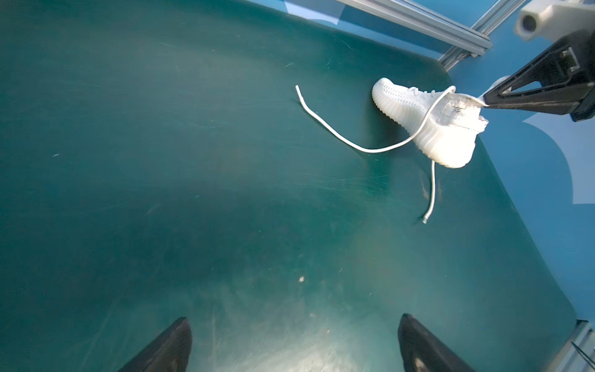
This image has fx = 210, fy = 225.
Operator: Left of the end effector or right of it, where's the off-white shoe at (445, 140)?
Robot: right
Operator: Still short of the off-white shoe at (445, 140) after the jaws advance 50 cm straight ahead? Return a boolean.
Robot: false
